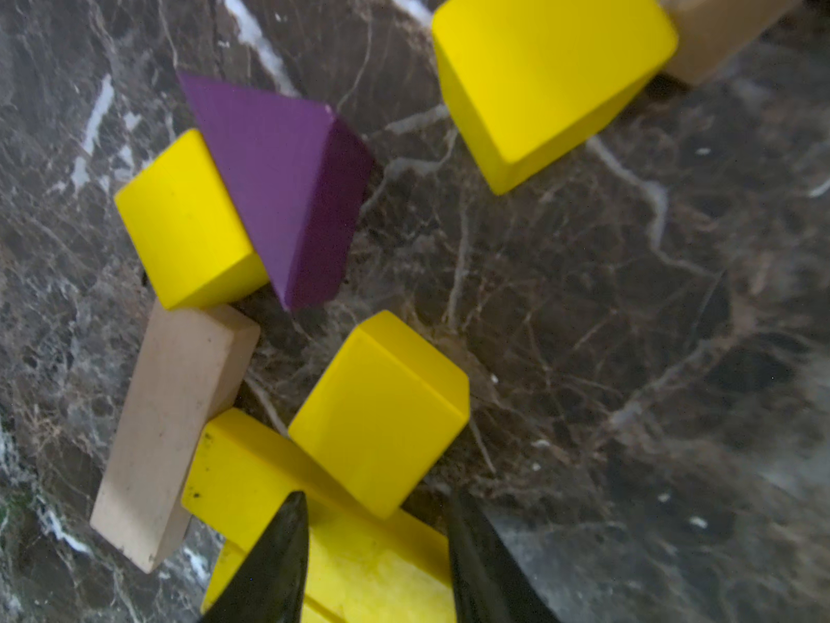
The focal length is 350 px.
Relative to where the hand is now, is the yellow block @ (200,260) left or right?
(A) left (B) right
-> A
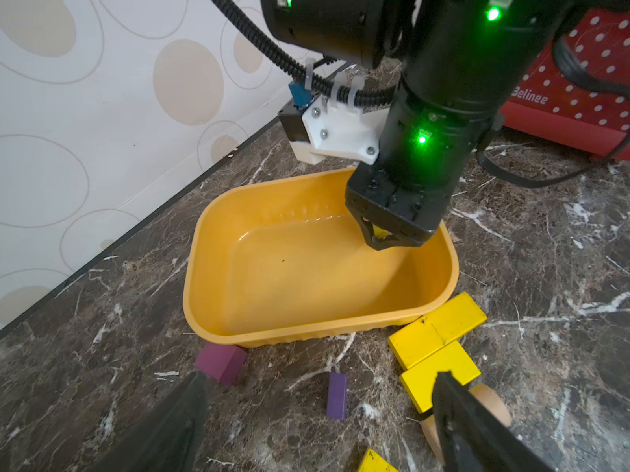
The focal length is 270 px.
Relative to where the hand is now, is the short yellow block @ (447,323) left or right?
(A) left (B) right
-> B
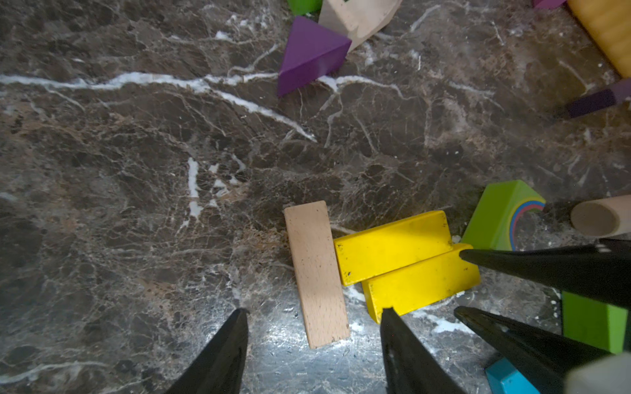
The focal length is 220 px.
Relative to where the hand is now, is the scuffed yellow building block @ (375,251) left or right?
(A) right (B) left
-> A
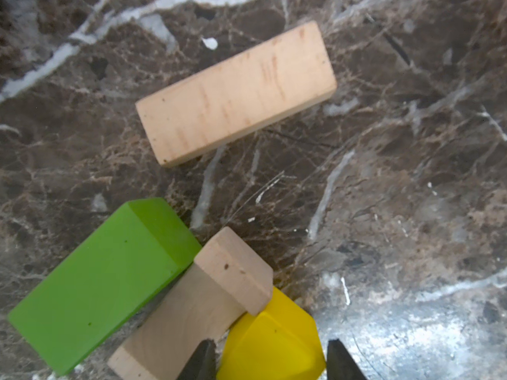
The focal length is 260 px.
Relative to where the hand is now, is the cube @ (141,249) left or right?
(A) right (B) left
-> B
